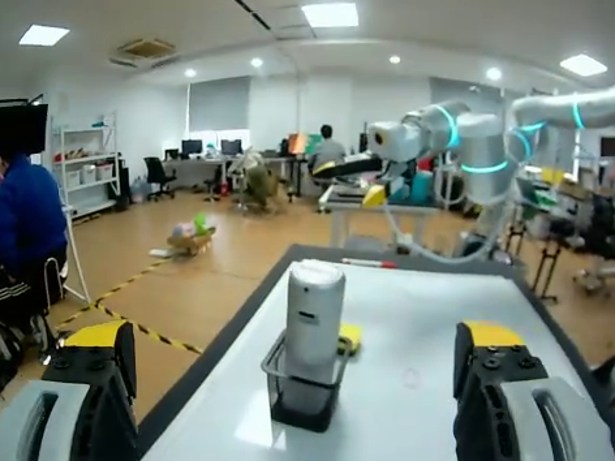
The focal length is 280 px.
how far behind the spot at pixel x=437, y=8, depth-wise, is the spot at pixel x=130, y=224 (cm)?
130.0cm

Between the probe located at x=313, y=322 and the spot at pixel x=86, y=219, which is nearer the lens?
the probe located at x=313, y=322

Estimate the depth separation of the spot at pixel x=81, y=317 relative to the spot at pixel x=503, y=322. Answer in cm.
93.4cm

